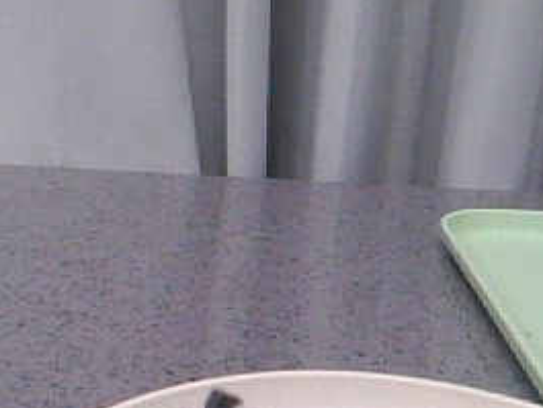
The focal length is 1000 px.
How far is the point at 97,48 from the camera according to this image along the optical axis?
636mm

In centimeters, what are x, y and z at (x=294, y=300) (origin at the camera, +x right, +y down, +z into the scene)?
(1.0, 4.4, 45.6)

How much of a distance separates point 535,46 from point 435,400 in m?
0.39

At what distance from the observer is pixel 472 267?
1.557ft

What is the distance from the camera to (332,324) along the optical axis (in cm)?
43.1

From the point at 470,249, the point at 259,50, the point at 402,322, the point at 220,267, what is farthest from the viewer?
the point at 259,50

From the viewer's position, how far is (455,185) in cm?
68.3

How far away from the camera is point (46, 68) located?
2.096 ft

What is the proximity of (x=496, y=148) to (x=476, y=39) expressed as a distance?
0.07 m

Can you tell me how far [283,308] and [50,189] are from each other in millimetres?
222

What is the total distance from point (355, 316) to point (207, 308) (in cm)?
6.5

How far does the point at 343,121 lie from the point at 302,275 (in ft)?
0.65

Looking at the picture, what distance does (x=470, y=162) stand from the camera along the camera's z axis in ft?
2.22

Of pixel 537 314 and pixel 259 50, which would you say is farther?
pixel 259 50

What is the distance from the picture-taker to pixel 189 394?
1.014 ft

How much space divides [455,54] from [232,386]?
40.6 cm

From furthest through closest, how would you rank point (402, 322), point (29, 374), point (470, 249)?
point (470, 249)
point (402, 322)
point (29, 374)

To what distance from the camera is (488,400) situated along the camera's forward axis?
31.8cm

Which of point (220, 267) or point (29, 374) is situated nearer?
point (29, 374)

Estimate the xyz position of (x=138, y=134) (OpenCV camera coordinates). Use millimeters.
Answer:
(-87, -46, 653)

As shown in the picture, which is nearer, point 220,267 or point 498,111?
point 220,267

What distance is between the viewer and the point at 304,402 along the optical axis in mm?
320

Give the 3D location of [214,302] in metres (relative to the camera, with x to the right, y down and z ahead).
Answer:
(-0.026, 0.044, 0.447)
